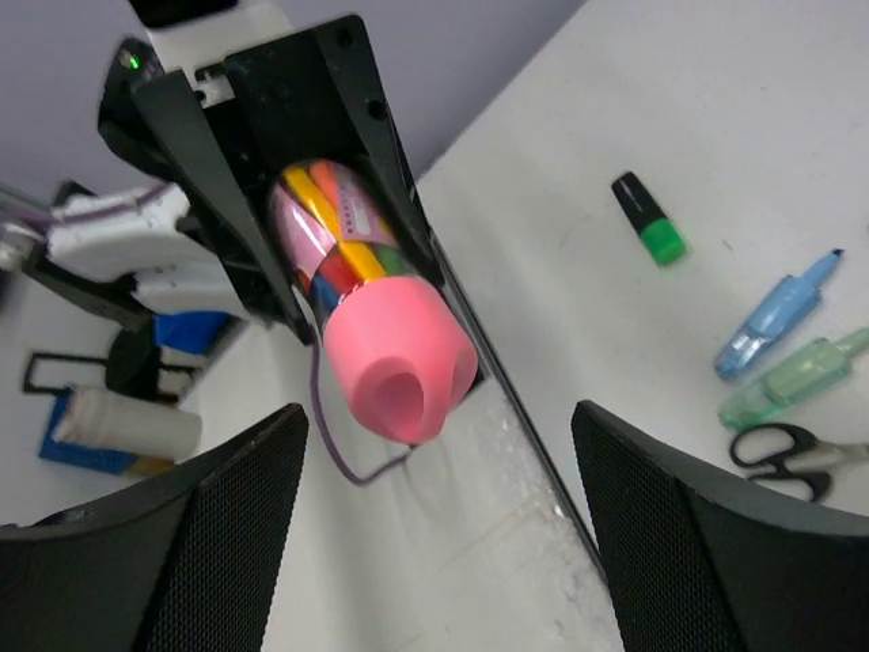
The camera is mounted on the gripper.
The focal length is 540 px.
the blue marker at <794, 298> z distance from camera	35.8 cm
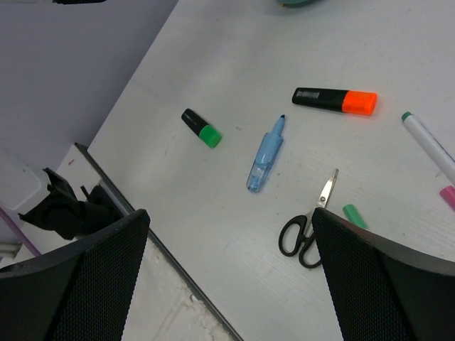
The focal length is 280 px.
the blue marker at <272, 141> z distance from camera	37.2 cm
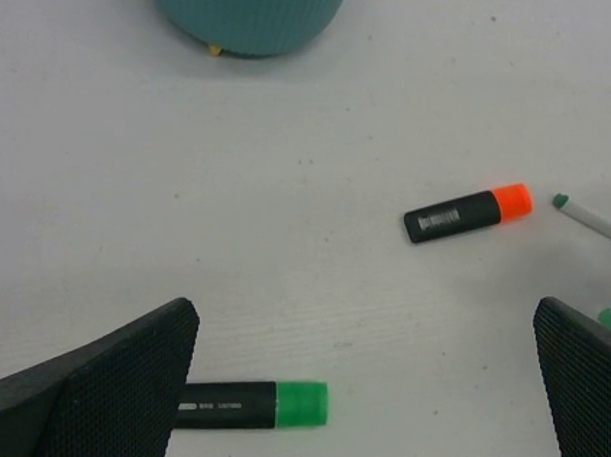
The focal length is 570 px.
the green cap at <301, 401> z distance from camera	33.8 cm
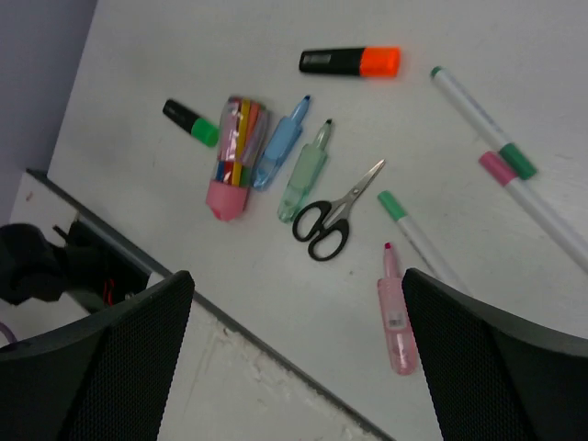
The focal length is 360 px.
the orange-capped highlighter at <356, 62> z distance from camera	33.9 cm
